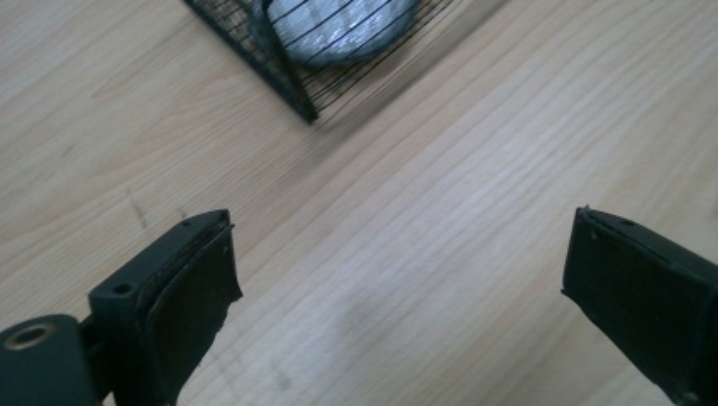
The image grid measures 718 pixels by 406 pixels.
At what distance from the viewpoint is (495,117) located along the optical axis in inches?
7.34

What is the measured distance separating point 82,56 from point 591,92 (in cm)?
32.2

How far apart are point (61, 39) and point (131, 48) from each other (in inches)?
2.48

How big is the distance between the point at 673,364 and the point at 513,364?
0.091 m

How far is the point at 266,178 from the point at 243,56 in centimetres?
8.3

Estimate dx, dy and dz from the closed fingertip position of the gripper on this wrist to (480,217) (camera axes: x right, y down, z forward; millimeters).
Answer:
(47, -1, 58)

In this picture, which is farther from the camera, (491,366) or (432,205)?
(432,205)

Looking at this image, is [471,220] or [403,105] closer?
[471,220]

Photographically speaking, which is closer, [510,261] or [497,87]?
[510,261]

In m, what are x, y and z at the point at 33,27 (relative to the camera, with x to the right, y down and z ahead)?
(-0.245, -0.132, 0.275)

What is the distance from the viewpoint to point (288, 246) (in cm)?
18.4

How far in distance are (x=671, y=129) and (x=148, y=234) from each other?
0.877 ft

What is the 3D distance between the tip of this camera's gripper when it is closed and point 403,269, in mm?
62

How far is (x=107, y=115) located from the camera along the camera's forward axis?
23.3 centimetres

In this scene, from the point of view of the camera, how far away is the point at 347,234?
0.592ft

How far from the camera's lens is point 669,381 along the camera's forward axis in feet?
0.222

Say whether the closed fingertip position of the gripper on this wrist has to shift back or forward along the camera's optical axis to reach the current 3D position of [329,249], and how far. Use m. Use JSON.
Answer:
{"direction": "forward", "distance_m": 0.066}

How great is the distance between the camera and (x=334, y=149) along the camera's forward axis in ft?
0.645

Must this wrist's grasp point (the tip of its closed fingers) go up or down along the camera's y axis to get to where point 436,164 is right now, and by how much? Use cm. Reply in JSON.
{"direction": "up", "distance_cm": 2.7}

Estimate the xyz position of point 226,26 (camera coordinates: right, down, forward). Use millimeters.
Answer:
(-85, -113, 232)

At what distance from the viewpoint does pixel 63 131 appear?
23.5cm

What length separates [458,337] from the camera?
15.7 cm

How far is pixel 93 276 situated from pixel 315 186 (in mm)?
130

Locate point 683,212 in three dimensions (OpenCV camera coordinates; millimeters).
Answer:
(140, 4, 158)

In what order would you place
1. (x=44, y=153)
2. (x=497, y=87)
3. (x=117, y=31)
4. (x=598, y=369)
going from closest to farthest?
(x=598, y=369) < (x=497, y=87) < (x=44, y=153) < (x=117, y=31)

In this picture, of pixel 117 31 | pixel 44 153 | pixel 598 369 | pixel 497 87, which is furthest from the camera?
pixel 117 31

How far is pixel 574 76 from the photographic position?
186 millimetres
